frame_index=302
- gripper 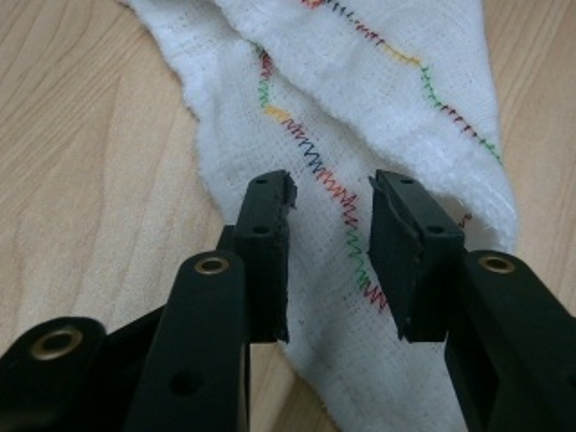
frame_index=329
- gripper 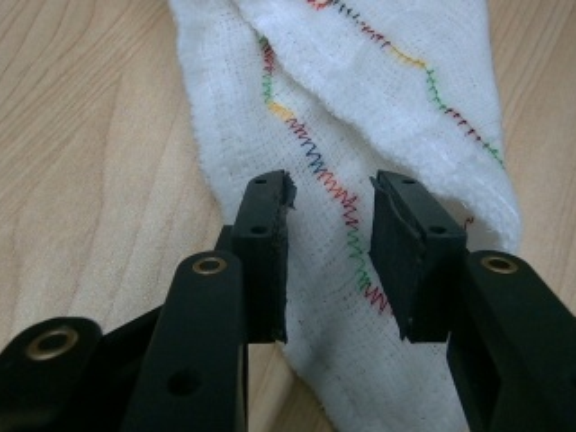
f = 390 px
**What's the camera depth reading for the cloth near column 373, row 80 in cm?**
approximately 10.8 centimeters

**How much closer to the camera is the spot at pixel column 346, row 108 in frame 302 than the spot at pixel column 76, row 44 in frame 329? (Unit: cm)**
3.1 centimeters

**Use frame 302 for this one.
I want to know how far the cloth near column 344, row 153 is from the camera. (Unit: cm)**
approximately 10.4 centimeters

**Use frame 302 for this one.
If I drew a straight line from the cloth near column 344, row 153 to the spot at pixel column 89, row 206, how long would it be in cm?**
approximately 7.6 centimeters

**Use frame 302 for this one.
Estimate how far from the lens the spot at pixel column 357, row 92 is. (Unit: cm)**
approximately 10.6 centimeters

